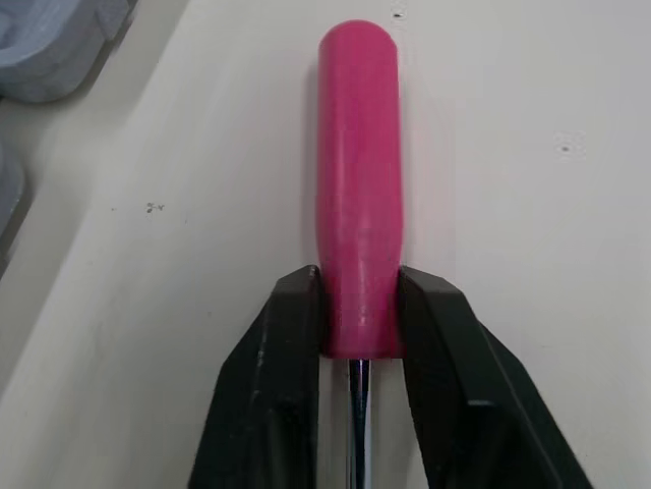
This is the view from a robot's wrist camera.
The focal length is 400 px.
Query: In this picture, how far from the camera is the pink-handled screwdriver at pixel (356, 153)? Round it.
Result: Roughly 10 centimetres
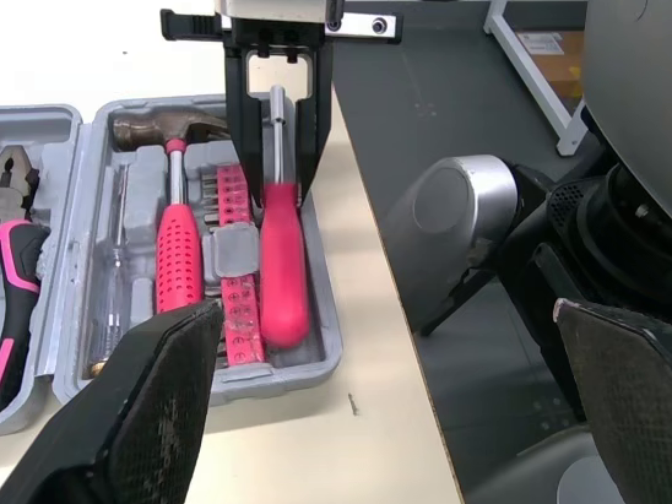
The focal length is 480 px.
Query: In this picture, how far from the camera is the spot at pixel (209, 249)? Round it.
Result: Roughly 24 centimetres
